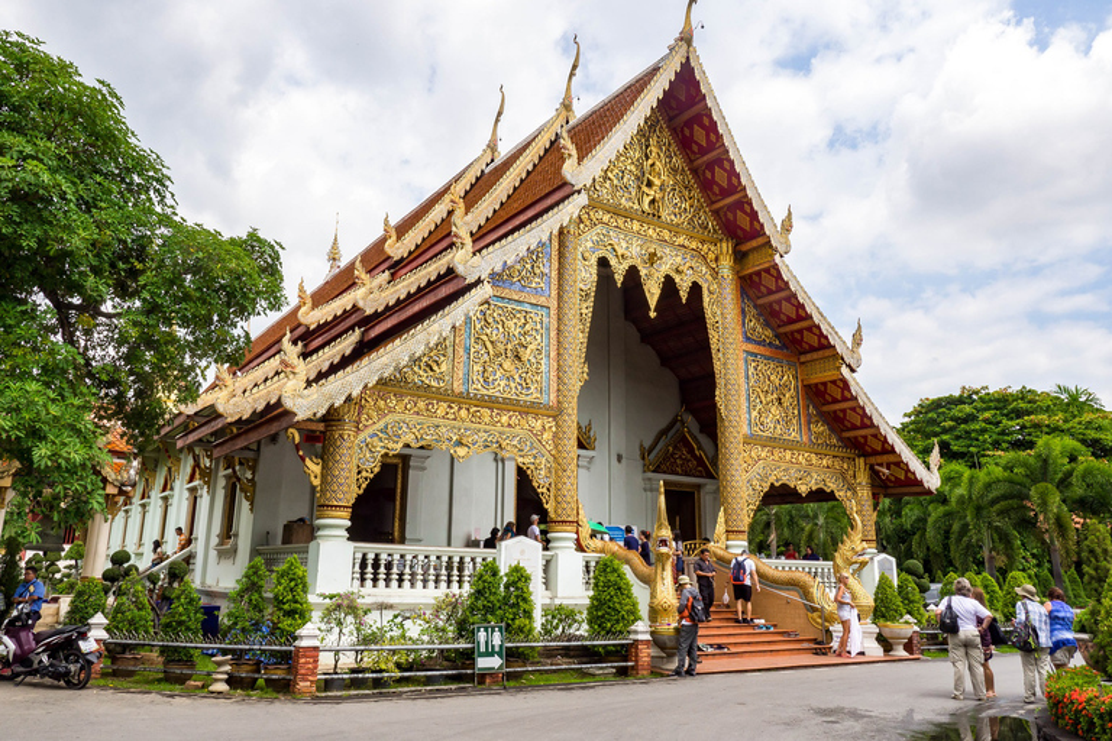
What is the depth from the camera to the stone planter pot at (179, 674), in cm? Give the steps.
Opposite edges: (163, 672), (194, 672)
Real size parallel to the image plane ≈ 31.0 cm
Size in pixels = 194 - 163 = 31 px
Focal length ≈ 850 px
Distance from the camera = focal length * real size / size in pixels = 850 * 31.0 / 31 = 850.0 cm
